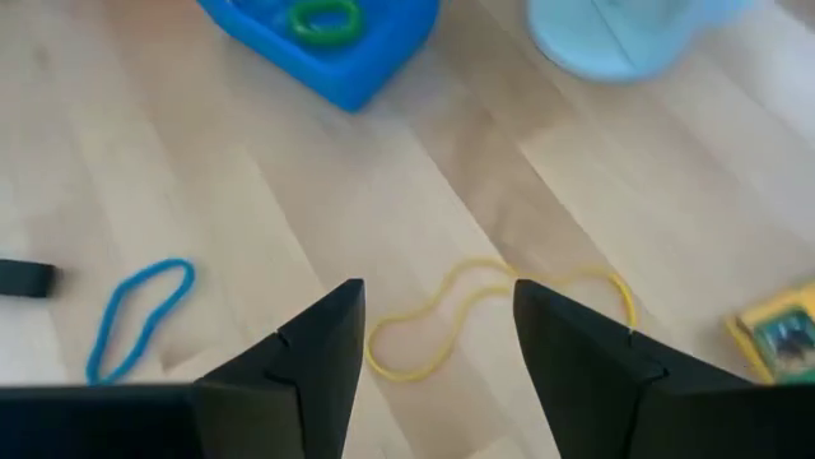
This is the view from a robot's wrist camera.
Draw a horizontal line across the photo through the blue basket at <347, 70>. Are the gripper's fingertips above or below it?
below

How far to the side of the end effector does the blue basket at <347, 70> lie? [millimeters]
41 left

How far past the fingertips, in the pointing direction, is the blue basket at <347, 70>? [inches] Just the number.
5.1

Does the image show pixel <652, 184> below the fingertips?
no

